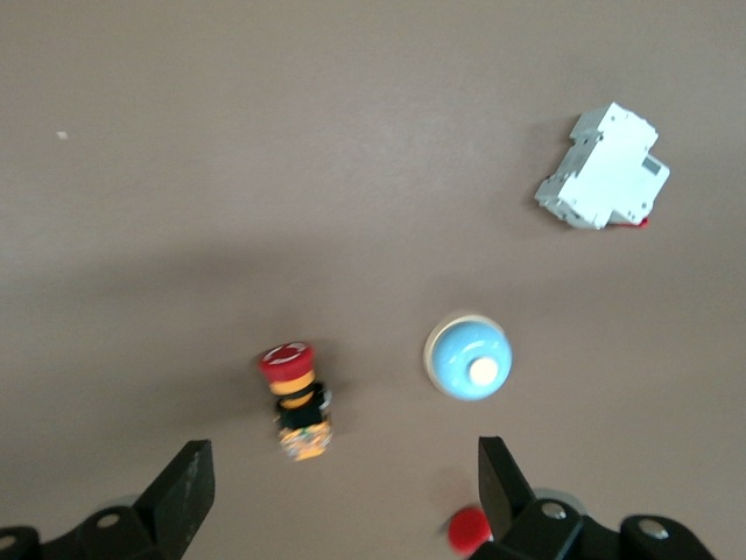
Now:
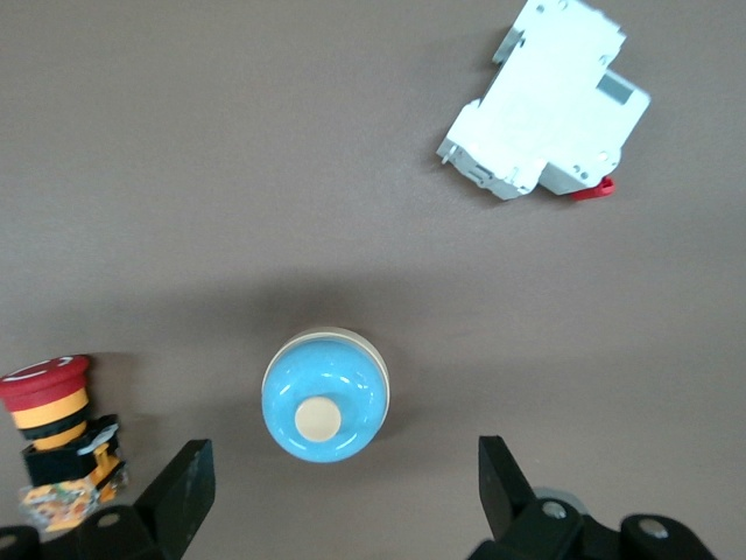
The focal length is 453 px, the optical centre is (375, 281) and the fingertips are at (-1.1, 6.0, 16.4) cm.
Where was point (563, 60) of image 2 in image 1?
[624, 148]
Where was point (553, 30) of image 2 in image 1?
[619, 131]
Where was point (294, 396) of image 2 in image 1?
[465, 358]
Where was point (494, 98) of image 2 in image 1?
[585, 172]
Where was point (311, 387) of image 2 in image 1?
[476, 352]
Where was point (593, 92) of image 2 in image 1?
[640, 168]
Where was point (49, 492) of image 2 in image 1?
[300, 434]
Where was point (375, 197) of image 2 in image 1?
[494, 224]
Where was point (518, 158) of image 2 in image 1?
[598, 207]
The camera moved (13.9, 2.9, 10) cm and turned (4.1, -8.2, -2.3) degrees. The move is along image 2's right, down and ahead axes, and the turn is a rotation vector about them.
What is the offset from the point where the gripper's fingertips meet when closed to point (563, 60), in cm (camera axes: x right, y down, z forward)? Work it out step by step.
In image 1: (624, 148)
Lens distortion: small
Without the rotation = (624, 148) rotated by (-4.1, 8.2, 2.3) degrees = (716, 184)
Parallax in x = 716 − 563 = 153 px
Pixels from centre = 716 − 375 = 341 px
Depth = (focal length × move right − pixels from centre × move ahead) ÷ parallax = (453 × 13.9 − 341 × 10) ÷ 153 = (6296.7 − 3410) ÷ 153 = 2886.7 ÷ 153 = 18.9 cm
Right of the camera ≈ 7.9 cm
Down from the camera ≈ -9.4 cm
Offset = (right, down, depth) − fingertips = (7.9, -9.4, 18.9) − (-1.1, 6.0, 16.4) = (9.0, -15.4, 2.5) cm
Would the fingertips close on that exact spot? no
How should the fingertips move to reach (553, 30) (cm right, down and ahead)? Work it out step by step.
In image 1: (619, 131)
Lens distortion: small
Without the rotation = (619, 131) rotated by (-4.1, 8.2, 2.3) degrees = (710, 166)
Parallax in x = 710 − 553 = 157 px
Pixels from centre = 710 − 375 = 335 px
Depth = (focal length × move right − pixels from centre × move ahead) ÷ parallax = (453 × 13.9 − 335 × 10) ÷ 157 = (6296.7 − 3350) ÷ 157 = 2946.7 ÷ 157 = 18.8 cm
Right of the camera ≈ 7.5 cm
Down from the camera ≈ -10.6 cm
Offset = (right, down, depth) − fingertips = (7.5, -10.6, 18.8) − (-1.1, 6.0, 16.4) = (8.6, -16.6, 2.4) cm
Would the fingertips close on that exact spot? no
